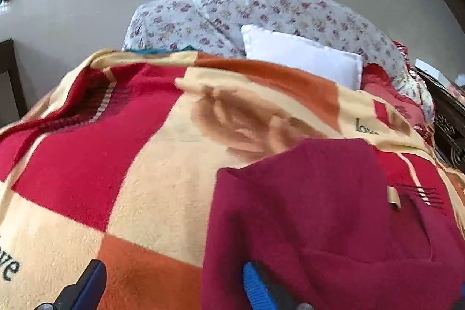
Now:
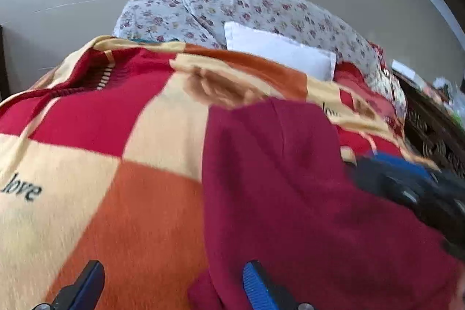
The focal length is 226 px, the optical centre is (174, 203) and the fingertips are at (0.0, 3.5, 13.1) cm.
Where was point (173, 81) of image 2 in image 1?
[178, 108]
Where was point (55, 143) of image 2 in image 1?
[36, 201]
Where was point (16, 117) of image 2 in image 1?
[4, 157]
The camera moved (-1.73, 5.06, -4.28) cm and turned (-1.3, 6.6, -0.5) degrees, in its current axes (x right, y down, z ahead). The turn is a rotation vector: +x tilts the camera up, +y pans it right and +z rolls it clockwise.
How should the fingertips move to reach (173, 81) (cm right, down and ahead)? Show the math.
Same point in image 1: (178, 108)
Lens distortion: large, but it has little effect on this depth
Without the rotation = (178, 108) rotated by (1.3, -6.6, 0.5) degrees = (153, 101)
Shift in x = 153 - 173 = -20 px
Pixels from centre = 153 - 174 = -21 px
Depth = (focal length * move right - pixels from centre * move ahead) / shift = (226 * (-1.73) - (-21) * (-4.28)) / (-20) = (-390.98 - 89.88) / (-20) = -480.86 / (-20) = 24.0 cm
Right of the camera ≈ -0.1 cm
Down from the camera ≈ -14.4 cm
From the fingertips = (right, down, depth) - fingertips = (-0.1, -14.4, 24.0) - (0.0, 3.5, 13.1) = (-0.1, -17.9, 10.9) cm
Would closing now pinch that exact spot? no
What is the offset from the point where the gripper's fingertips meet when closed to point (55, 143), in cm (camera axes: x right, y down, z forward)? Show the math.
Same point in image 1: (36, 201)
Lens distortion: large, but it has little effect on this depth
Without the rotation = (36, 201) rotated by (1.3, -6.6, 0.5) degrees = (-3, 194)
Shift in x = -3 - 55 = -58 px
Pixels from centre = -3 - 174 = -177 px
Depth = (focal length * move right - pixels from centre * move ahead) / shift = (226 * (-1.73) - (-177) * (-4.28)) / (-58) = (-390.98 - 757.56) / (-58) = -1148.54 / (-58) = 19.8 cm
Right of the camera ≈ -12.0 cm
Down from the camera ≈ -6.0 cm
From the fingertips = (right, down, depth) - fingertips = (-12.0, -6.0, 19.8) - (0.0, 3.5, 13.1) = (-12.0, -9.5, 6.7) cm
Would closing now pinch that exact spot? no
